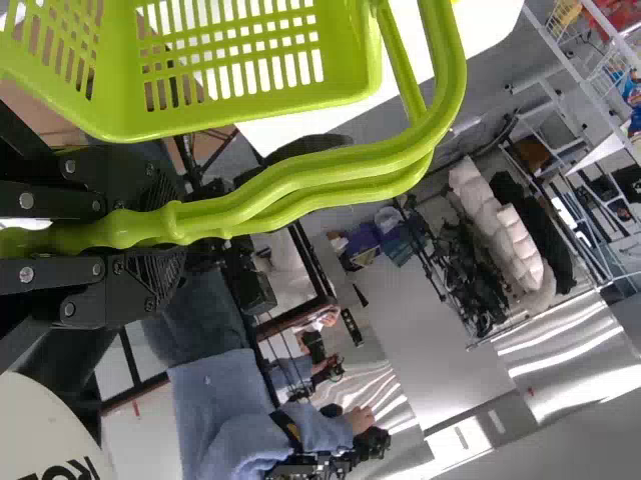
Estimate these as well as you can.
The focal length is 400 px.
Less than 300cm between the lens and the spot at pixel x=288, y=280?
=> yes
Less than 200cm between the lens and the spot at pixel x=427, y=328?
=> no
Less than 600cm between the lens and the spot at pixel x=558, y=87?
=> yes
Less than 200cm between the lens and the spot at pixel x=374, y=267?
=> no
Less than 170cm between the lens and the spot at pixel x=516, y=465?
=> no
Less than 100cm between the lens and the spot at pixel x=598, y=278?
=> no
